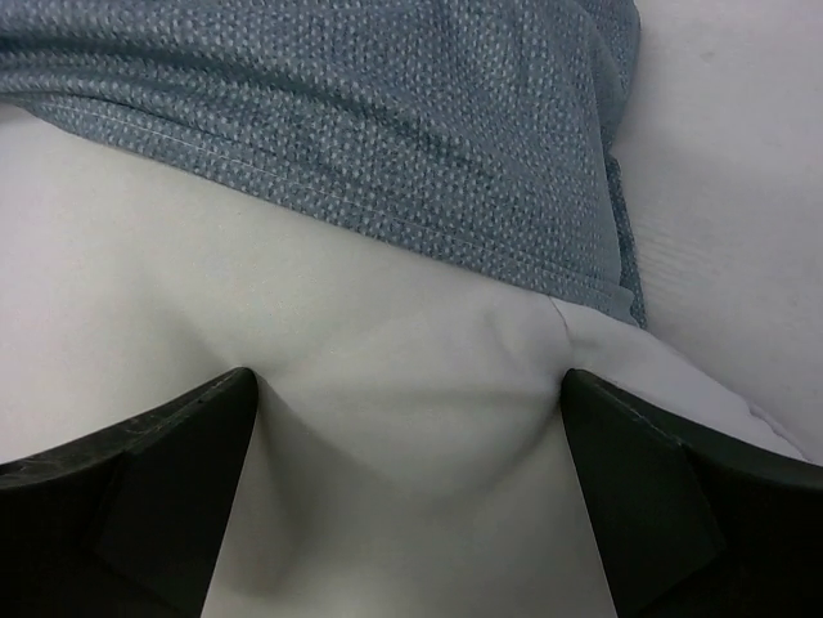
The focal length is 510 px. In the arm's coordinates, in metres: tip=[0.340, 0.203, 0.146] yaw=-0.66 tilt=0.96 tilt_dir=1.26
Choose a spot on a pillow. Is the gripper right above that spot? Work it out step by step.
Pillow: at (423, 399)
Going straight down, the gripper lands at: (398, 371)
Offset right in the image: about 0.011 m
Offset up in the image: about -0.007 m
Image right, in the arm's axes = (cos(yaw), sin(yaw)) = (cos(-0.66), sin(-0.66)) = (0.790, -0.613)
Image up, in the arm's axes = (-sin(yaw), cos(yaw)) = (0.613, 0.790)
Move = offset right * image right + offset up * image up = 0.011 * (0.790, -0.613) + (-0.007) * (0.613, 0.790) = (0.004, -0.012) m
New position = tip + move = (0.340, 0.203) + (0.004, -0.012) = (0.344, 0.191) m
Length of the move = sqrt(0.004^2 + (-0.012)^2) = 0.013 m
Lined up (within 0.02 m)? 0.013 < 0.02, so yes
